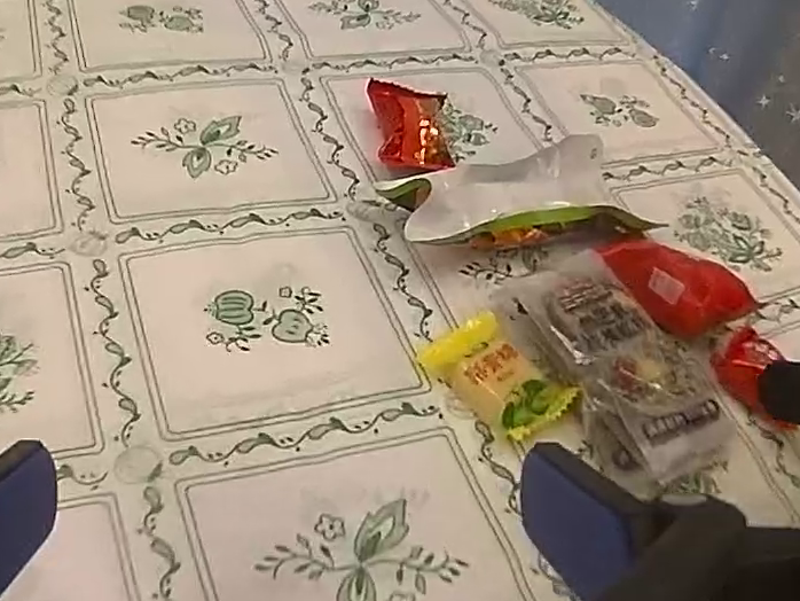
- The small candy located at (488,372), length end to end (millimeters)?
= 43
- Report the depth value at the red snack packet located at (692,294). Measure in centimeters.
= 27.0
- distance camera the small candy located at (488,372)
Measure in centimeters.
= 25.4
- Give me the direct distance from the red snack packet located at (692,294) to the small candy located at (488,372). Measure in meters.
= 0.082
